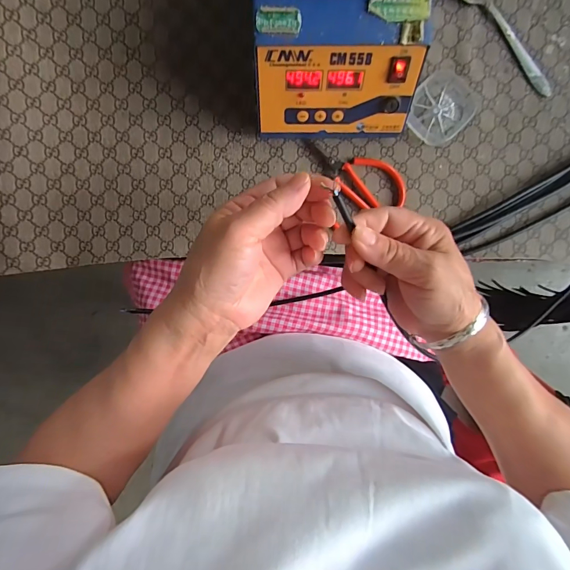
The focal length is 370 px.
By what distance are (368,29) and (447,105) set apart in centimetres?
12.6

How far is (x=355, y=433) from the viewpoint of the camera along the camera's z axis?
252mm

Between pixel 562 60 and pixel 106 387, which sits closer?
pixel 106 387

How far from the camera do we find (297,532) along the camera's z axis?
0.167 metres

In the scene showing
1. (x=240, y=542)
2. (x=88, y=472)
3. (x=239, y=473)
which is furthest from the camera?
(x=88, y=472)

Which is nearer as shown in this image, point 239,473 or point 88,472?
point 239,473

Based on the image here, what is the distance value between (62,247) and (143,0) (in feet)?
0.816

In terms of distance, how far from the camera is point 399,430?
0.834 ft

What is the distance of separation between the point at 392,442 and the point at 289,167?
0.860ft

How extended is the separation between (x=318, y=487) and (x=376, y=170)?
0.295m

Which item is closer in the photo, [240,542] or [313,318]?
[240,542]

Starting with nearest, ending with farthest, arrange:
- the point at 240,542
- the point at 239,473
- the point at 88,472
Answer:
the point at 240,542
the point at 239,473
the point at 88,472

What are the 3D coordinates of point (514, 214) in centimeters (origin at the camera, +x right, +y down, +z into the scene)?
(22.8, -7.0, 37.1)

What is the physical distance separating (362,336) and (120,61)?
0.371 m

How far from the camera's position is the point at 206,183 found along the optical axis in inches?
14.67

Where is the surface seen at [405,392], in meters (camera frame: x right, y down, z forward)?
(0.112, 0.099, 0.348)

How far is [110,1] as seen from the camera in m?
0.344

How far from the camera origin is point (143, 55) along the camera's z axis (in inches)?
13.84

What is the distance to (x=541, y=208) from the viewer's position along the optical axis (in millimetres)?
368

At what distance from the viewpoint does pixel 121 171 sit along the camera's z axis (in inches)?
14.45

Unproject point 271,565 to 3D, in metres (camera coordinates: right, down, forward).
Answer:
(-0.006, 0.117, 0.157)

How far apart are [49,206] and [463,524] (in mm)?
413

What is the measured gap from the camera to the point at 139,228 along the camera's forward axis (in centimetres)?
37.3
